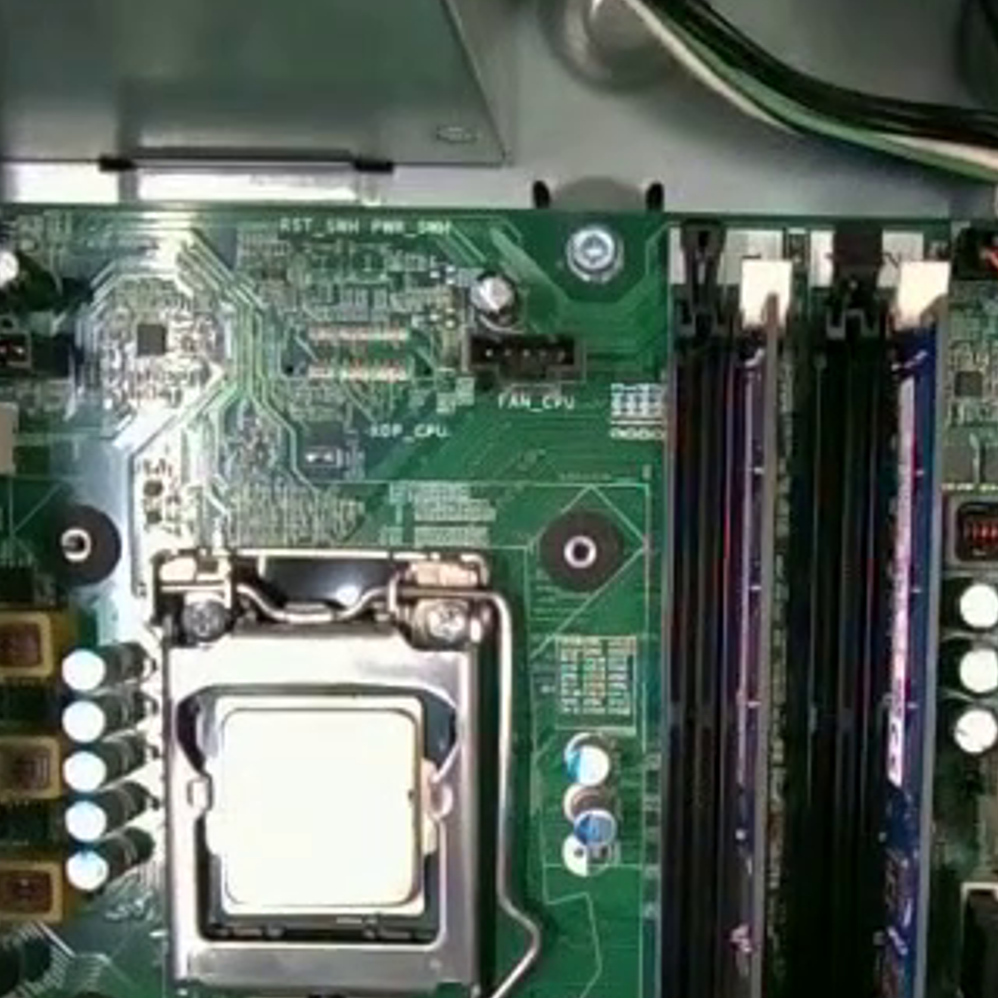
For someone behind the camera facing the same way, is the square processor socket seen at 332,846 on their right-hand side? no
Suppose the image is cut down the middle and the two halves trade places. Would the square processor socket seen at 332,846 then sit in the left-hand half? no
